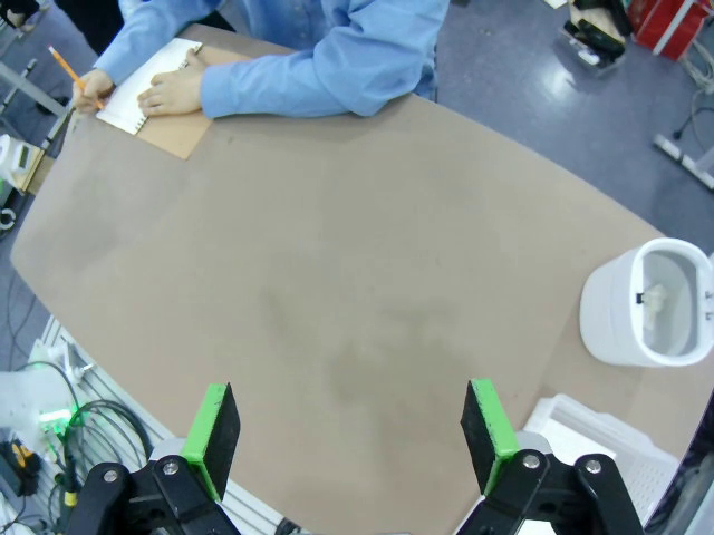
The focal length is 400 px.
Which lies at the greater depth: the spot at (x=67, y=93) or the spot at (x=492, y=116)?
the spot at (x=67, y=93)
